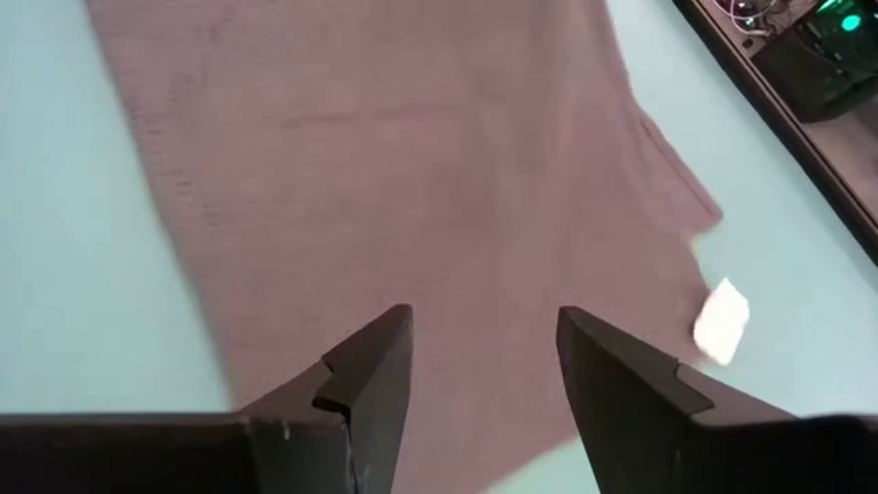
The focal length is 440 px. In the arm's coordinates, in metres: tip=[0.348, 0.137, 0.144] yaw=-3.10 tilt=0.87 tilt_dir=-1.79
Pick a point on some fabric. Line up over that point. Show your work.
Fabric: at (406, 151)
Where the gripper would land: (381, 399)
Gap right in the image: about 0.005 m
Gap up in the image: about 0.153 m
Image right, in the arm's axes = (cos(yaw), sin(yaw)) = (cos(-3.10), sin(-3.10)) = (-0.999, -0.042)
Image up, in the arm's axes = (-sin(yaw), cos(yaw)) = (0.042, -0.999)
Move = gap right * image right + gap up * image up = 0.005 * (-0.999, -0.042) + 0.153 * (0.042, -0.999) = (0.001, -0.153) m
New position = tip + move = (0.348, 0.137) + (0.001, -0.153) = (0.349, -0.016) m
Distance to move = sqrt(0.001^2 + (-0.153)^2) = 0.153 m
Lined up already (within 0.02 m)? 0.153 >= 0.02, so no
